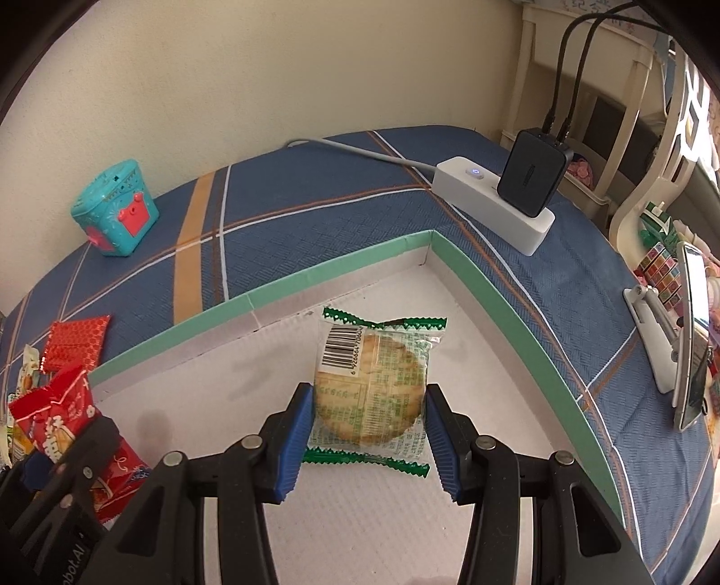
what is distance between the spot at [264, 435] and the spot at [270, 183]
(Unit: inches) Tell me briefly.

Around 10.0 inches, point to point.

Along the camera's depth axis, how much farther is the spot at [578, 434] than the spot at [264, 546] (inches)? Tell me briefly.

Estimated 2.6 inches.

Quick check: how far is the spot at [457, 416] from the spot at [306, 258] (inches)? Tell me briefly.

Somewhere around 5.8 inches.

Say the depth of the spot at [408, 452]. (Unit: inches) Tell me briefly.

4.2 inches.

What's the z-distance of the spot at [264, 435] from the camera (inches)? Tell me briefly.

Roughly 3.1 inches.

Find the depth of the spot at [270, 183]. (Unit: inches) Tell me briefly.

I'd say 9.8 inches.

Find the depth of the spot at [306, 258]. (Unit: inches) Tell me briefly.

The depth is 7.5 inches.

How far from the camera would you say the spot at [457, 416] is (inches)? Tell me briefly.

Maybe 3.4 inches.

